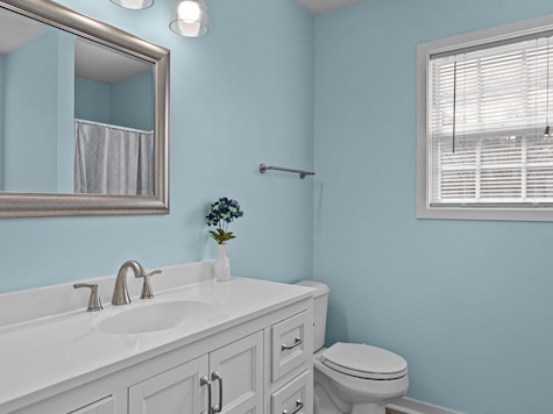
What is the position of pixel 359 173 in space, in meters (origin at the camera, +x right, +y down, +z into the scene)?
(0.54, -0.22, 2.64)

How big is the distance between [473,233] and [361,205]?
662 millimetres

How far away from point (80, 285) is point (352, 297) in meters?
1.83

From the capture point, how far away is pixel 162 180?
1652 mm

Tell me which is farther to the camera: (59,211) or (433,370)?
(433,370)

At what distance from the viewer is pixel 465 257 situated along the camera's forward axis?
90.7 inches

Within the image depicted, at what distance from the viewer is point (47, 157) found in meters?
1.27

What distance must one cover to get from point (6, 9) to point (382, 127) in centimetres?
204

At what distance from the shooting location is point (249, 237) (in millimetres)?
2198

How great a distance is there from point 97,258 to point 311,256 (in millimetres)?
1665

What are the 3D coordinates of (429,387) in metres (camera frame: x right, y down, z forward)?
(0.89, 1.06, 2.40)

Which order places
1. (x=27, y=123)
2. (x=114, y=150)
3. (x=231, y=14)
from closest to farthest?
(x=27, y=123), (x=114, y=150), (x=231, y=14)

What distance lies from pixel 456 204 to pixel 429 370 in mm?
986

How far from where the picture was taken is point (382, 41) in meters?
2.55

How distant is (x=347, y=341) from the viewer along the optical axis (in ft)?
8.75

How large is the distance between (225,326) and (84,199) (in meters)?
0.67

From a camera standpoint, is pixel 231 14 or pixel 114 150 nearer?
pixel 114 150

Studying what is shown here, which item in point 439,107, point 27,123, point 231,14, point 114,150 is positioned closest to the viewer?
point 27,123

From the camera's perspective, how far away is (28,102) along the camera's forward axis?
1209mm

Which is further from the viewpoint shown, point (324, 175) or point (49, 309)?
point (324, 175)

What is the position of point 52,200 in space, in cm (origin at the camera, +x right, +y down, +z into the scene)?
(-74, -2, 127)

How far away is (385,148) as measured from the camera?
2543 mm

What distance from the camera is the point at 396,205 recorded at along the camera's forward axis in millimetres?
2514
